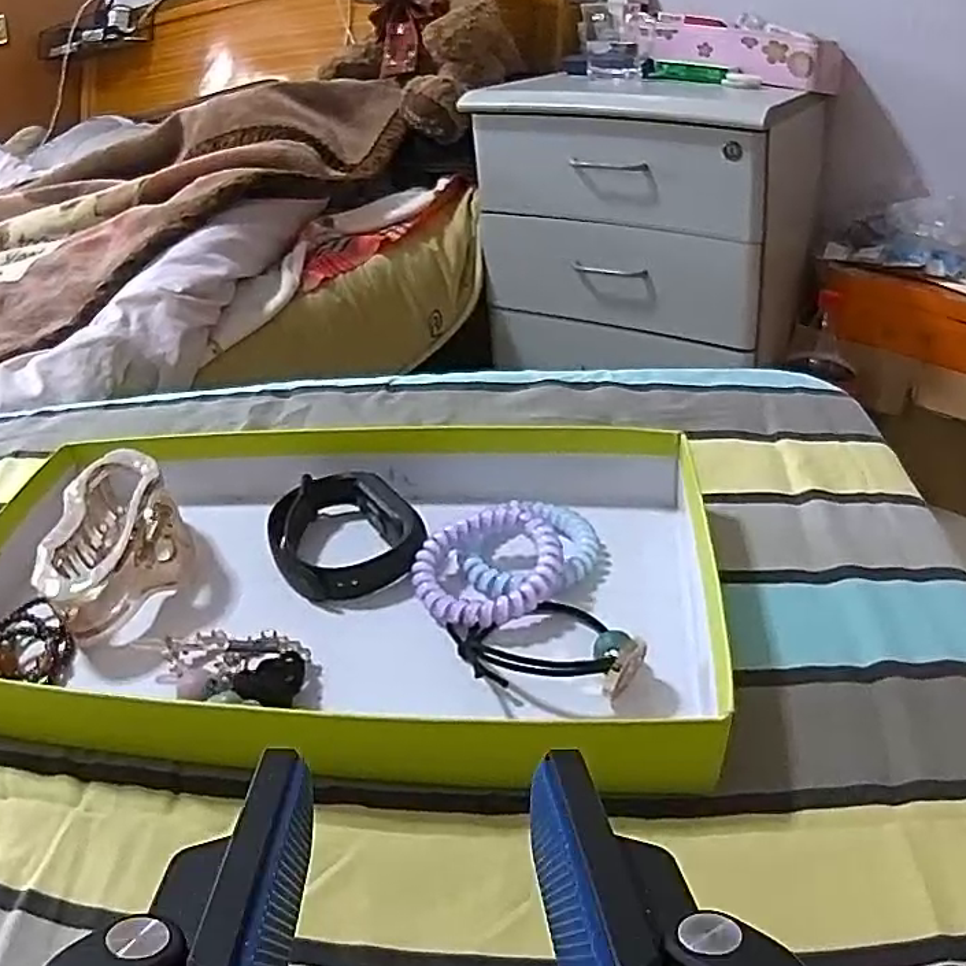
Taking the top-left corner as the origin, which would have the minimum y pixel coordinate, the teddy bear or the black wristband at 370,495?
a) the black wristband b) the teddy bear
b
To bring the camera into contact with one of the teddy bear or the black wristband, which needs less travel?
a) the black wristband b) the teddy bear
a
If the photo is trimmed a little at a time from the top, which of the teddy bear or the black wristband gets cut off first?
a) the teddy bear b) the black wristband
a
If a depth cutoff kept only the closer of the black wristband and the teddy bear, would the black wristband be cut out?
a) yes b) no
b
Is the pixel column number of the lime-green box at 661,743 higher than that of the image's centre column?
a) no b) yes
b
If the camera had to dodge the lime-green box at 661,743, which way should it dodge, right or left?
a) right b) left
b
